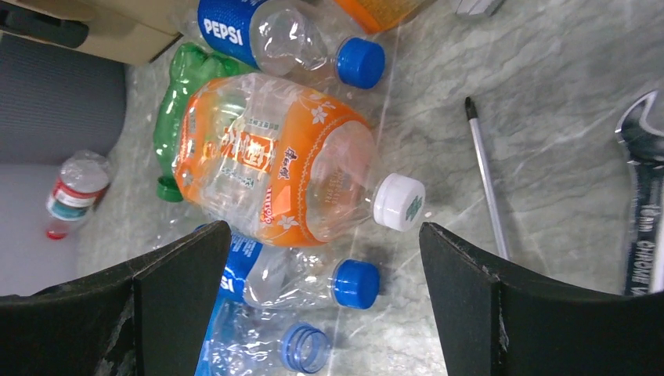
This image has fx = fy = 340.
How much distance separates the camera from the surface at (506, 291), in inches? 2.9 inches
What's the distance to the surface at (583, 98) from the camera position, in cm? 16.6 centimetres
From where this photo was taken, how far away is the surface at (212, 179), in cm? 25.1 centimetres
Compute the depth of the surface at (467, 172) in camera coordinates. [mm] 199 millimetres
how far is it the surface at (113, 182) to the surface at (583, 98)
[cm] 61.6 centimetres
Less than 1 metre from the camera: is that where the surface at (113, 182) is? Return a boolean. true
